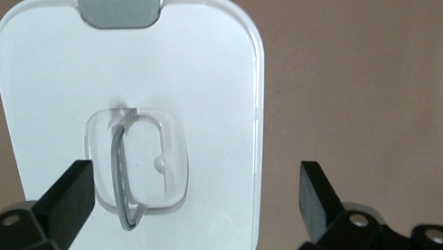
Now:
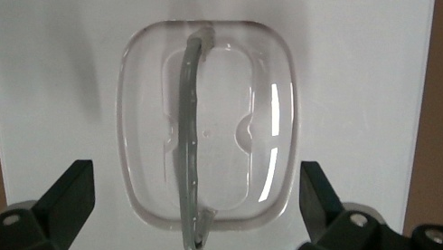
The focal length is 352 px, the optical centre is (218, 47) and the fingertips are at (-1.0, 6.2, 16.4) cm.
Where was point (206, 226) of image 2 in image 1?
[140, 213]
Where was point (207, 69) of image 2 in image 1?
[134, 132]
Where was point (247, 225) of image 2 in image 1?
[165, 211]
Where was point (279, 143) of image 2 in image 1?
[180, 169]
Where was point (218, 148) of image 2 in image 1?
[144, 172]
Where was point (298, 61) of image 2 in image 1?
[185, 127]
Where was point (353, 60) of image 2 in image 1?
[216, 126]
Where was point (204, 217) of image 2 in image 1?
[139, 208]
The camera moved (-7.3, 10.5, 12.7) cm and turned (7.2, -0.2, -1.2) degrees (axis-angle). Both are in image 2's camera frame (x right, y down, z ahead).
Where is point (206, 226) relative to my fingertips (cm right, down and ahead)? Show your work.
Match in image 1: (140, 213)
Lens distortion: small
Without the rotation = (140, 213) rotated by (-7.2, 0.2, 1.2) degrees = (132, 269)
Disparity in x = 132 - 206 = -74 px
Pixels from centre = 132 - 218 = -86 px
Depth = (focal length × move right - pixels from centre × move ahead) / disparity = (352 × (-7.3) - (-86) × 12.7) / (-74) = (-2569.6 - (-1092.2)) / (-74) = -1477.4 / (-74) = 20.0 cm
Right of the camera = (x - centre x) × depth / focal length = (206 - 218) × 20.0 / 352 = -0.7 cm
Down from the camera = (y - centre y) × depth / focal length = (226 - 47) × 20.0 / 352 = 10.2 cm
From the fingertips = (right, down, depth) - fingertips = (-0.7, 10.2, 20.0) - (-1.0, 6.2, 16.4) = (0.3, 4.0, 3.6) cm
Between the fingers? no
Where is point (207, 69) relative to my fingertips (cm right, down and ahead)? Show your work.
Match in image 1: (134, 132)
Lens distortion: small
Without the rotation = (134, 132) rotated by (-7.2, 0.2, 1.2) degrees = (130, 179)
Disparity in y = 179 - 69 = 110 px
Pixels from centre = 179 - 47 = 132 px
Depth = (focal length × move down - pixels from centre × move ahead) / disparity = (352 × 10.5 - 132 × 12.7) / 110 = (3696 - 1676.4) / 110 = 2019.6 / 110 = 18.4 cm
Right of the camera = (x - centre x) × depth / focal length = (207 - 218) × 18.4 / 352 = -0.6 cm
Down from the camera = (y - centre y) × depth / focal length = (69 - 47) × 18.4 / 352 = 1.1 cm
From the fingertips = (right, down, depth) - fingertips = (-0.6, 1.1, 18.4) - (-1.0, 6.2, 16.4) = (0.4, -5.1, 2.0) cm
Between the fingers? no
